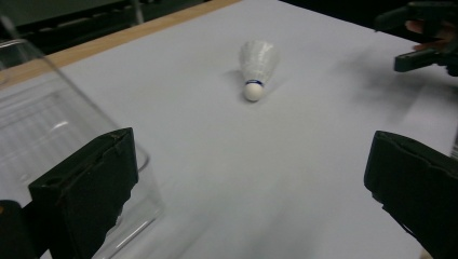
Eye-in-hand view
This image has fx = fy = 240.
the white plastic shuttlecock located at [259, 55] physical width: 2 inches
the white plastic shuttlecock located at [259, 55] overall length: 3 inches
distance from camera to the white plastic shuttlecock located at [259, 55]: 13 inches
